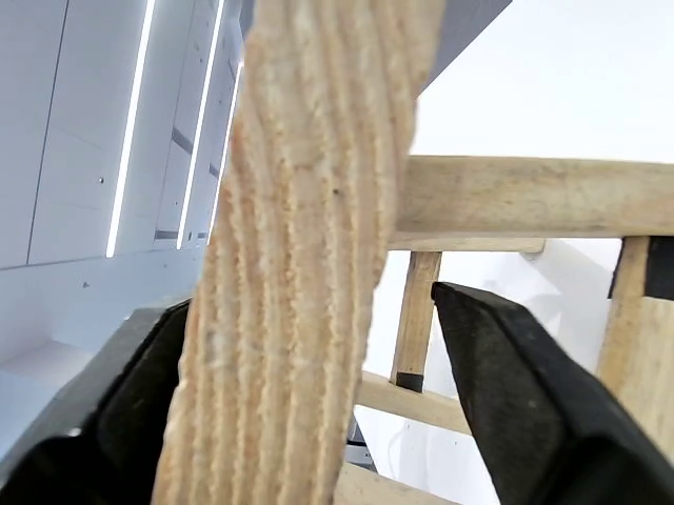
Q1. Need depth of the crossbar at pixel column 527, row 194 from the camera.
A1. 7.8cm.

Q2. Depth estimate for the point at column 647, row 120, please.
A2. 22.0cm.

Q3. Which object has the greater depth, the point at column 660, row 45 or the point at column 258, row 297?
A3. The point at column 660, row 45.

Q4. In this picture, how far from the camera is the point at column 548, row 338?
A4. 6.5cm.

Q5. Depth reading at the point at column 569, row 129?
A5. 28.8cm.

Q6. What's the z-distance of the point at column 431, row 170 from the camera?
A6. 7.6cm.

